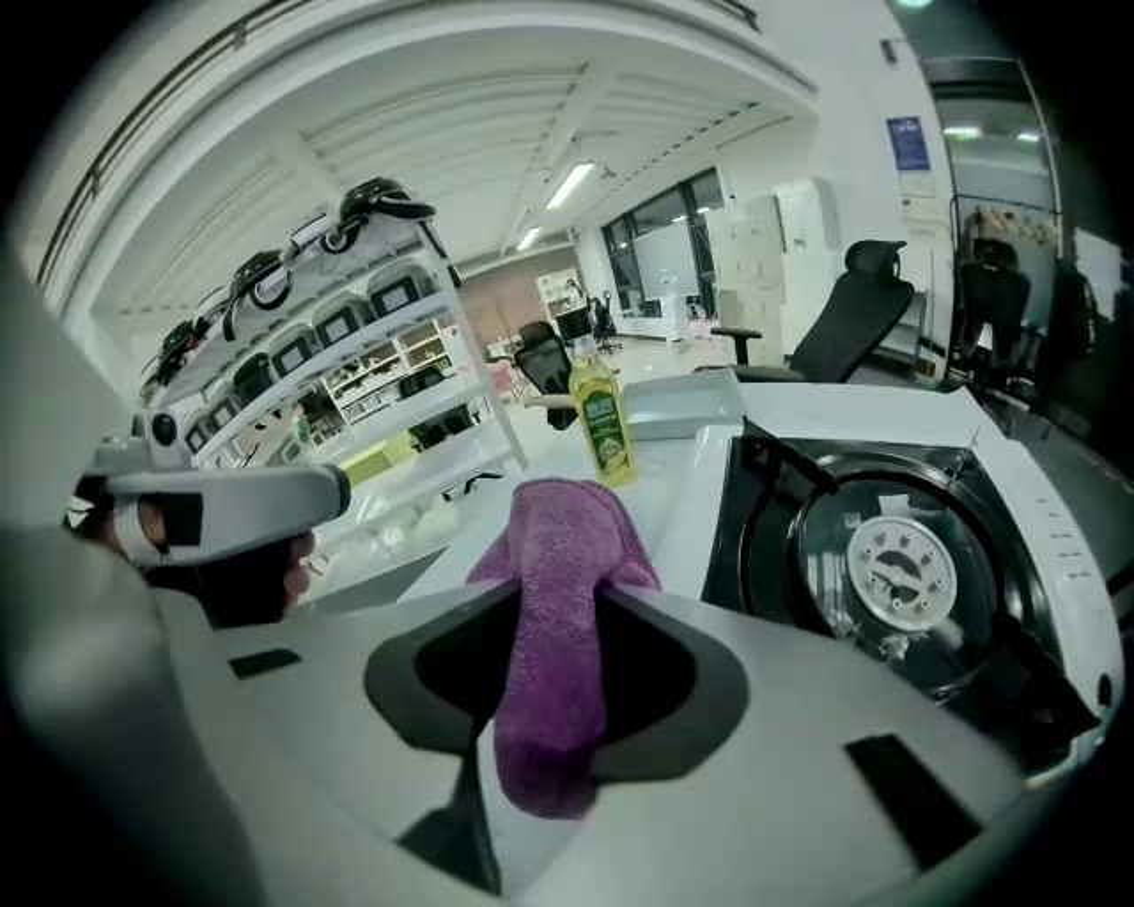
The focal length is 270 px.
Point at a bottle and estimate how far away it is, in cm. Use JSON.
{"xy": [606, 426], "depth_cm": 28.4}
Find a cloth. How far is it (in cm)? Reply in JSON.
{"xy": [553, 620], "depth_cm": 7.9}
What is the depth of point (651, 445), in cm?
37.5
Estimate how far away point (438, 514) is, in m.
2.04
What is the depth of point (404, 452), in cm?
203.7
